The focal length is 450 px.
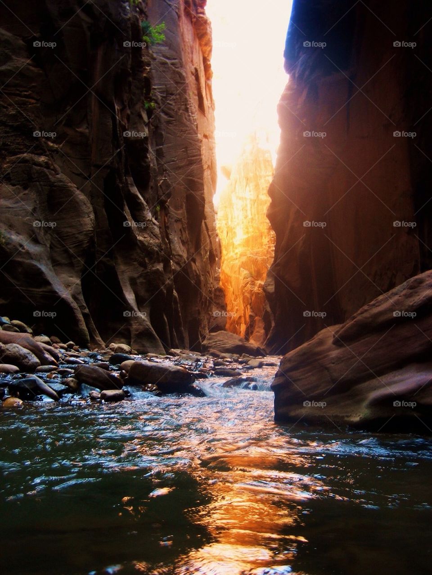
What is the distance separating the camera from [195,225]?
30.2 m

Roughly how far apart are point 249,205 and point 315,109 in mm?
45602

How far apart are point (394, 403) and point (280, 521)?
2869 millimetres

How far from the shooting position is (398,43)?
1494 cm

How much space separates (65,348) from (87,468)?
298 inches

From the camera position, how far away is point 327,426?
513 centimetres

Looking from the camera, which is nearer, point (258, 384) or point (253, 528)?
point (253, 528)

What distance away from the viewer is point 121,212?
656 inches

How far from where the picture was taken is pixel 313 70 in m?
22.6

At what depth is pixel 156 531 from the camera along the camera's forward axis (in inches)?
83.8

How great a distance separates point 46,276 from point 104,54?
9173 mm

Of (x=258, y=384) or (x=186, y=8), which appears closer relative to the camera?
(x=258, y=384)

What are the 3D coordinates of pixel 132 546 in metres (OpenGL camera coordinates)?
(-0.36, -1.12, -1.95)

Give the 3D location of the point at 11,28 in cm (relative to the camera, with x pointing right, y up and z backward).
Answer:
(-608, 771, -1341)

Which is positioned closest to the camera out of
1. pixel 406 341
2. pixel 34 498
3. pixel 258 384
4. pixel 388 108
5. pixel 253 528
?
pixel 253 528

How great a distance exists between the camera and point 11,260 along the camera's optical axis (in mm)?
10820

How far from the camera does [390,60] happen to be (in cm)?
1568

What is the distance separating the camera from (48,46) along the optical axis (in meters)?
14.0

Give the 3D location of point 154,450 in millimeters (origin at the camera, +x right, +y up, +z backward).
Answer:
(-545, -1435, -3967)

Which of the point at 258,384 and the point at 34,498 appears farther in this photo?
the point at 258,384

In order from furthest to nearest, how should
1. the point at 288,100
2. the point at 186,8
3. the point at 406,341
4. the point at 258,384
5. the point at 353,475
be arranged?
the point at 186,8 → the point at 288,100 → the point at 258,384 → the point at 406,341 → the point at 353,475

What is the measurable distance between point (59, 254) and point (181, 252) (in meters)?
14.1

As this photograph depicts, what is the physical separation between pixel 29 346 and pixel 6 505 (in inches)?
237
